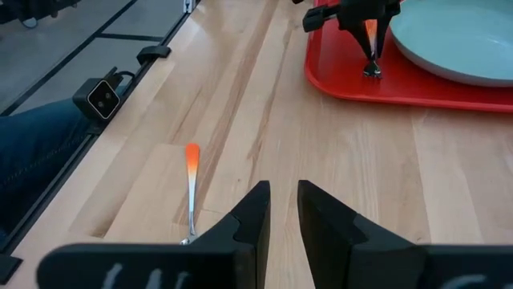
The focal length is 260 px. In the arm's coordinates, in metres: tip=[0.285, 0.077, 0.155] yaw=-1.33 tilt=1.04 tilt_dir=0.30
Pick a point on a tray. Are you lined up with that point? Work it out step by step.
Tray: at (410, 87)
Where the gripper would land if it went straight down: (286, 279)
Gap right in the image ≈ 0.193 m
Gap up in the image ≈ 0.243 m
Image right, in the arm's axes = (cos(yaw), sin(yaw)) = (cos(-1.33), sin(-1.33)) = (0.238, -0.971)
Image up, in the arm's axes = (-sin(yaw), cos(yaw)) = (0.971, 0.238)
Move = gap right × image right + gap up × image up = 0.193 × (0.238, -0.971) + 0.243 × (0.971, 0.238) = (0.282, -0.130) m
Target = tip + move = (0.285, 0.077) + (0.282, -0.130) = (0.567, -0.053) m
Length of the move = √(0.282² + (-0.130)²) = 0.311 m
Lined up (within 0.02 m)? 0.311 ≥ 0.02, so no
